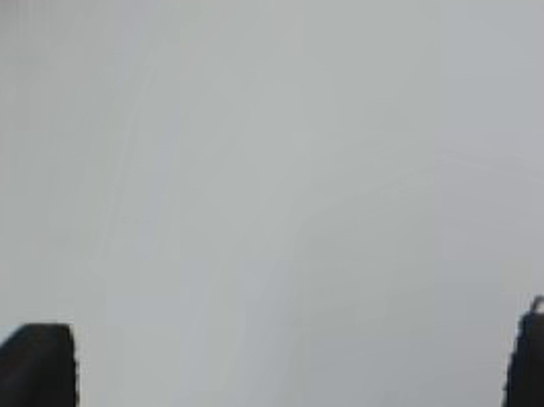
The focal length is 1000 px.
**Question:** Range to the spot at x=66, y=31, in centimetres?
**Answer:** ~44.6 cm

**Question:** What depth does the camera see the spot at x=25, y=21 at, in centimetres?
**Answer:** ~44.9 cm

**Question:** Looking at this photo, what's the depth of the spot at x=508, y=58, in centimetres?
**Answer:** ~44.2 cm

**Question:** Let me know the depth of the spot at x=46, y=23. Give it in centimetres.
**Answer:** ~44.9 cm

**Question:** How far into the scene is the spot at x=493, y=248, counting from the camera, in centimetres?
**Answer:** ~38.9 cm

